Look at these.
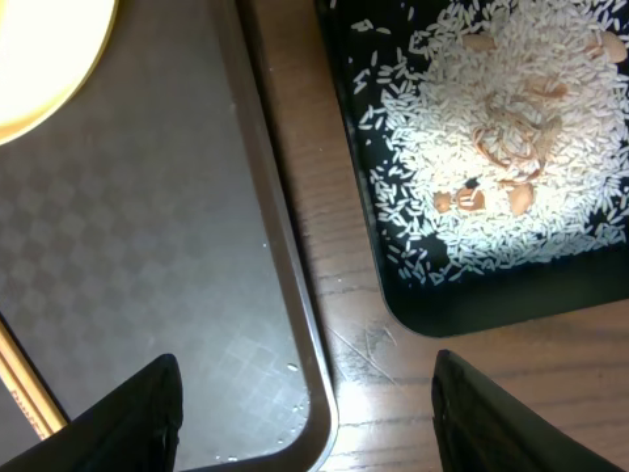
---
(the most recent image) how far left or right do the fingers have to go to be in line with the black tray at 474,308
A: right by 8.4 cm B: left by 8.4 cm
A: right by 8.4 cm
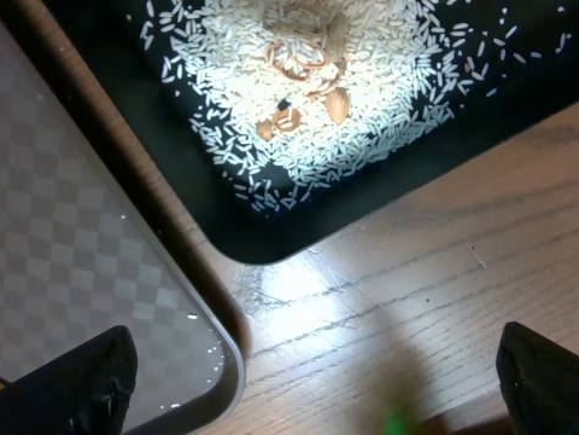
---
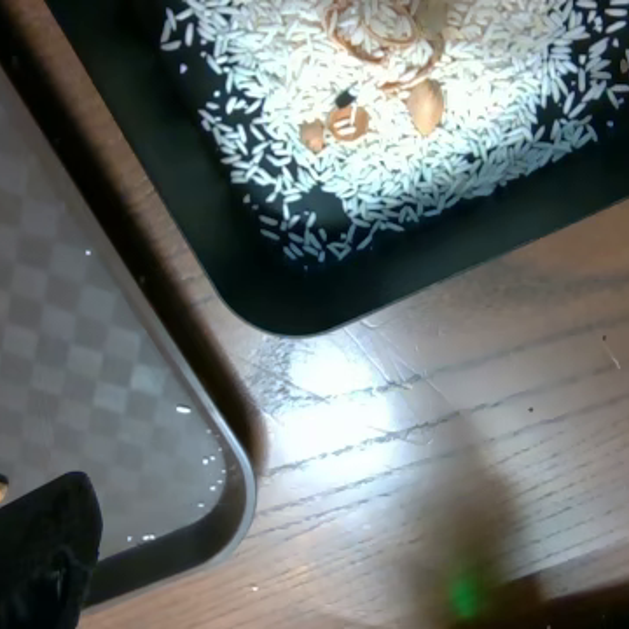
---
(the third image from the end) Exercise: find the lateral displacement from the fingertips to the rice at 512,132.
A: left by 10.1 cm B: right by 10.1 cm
B: right by 10.1 cm
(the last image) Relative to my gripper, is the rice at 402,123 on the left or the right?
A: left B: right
B: right
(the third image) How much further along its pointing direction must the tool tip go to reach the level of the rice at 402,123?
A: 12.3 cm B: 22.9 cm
A: 12.3 cm
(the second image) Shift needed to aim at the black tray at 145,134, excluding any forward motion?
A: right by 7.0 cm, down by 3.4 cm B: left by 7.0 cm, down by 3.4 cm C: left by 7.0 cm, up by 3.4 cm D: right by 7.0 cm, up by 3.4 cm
C: left by 7.0 cm, up by 3.4 cm
